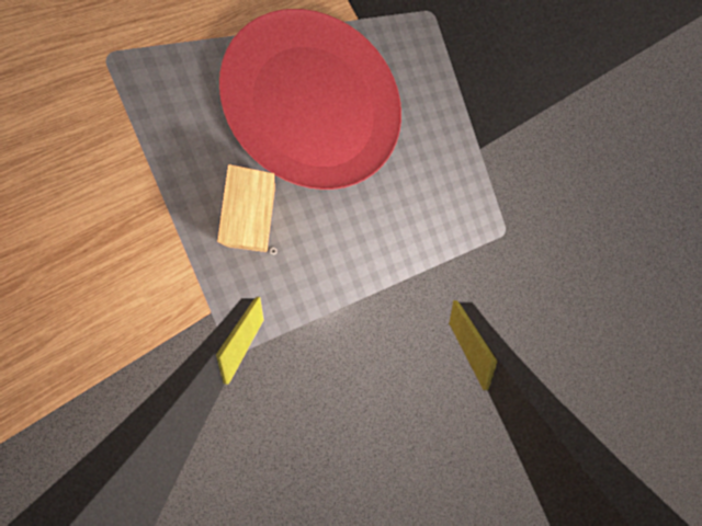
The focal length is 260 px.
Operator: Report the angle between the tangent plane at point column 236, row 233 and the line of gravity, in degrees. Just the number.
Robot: 90
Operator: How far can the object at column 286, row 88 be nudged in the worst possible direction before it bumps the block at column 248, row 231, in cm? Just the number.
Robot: 1.3
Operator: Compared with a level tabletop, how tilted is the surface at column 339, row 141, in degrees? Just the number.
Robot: 0
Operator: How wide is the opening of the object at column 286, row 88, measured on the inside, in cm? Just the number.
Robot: 27.4
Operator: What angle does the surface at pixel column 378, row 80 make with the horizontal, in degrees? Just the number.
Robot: 23
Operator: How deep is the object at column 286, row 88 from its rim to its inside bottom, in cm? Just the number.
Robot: 1.9
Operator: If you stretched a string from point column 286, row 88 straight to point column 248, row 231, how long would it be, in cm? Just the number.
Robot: 24.8
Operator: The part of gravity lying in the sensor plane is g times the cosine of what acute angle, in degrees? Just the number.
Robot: 74
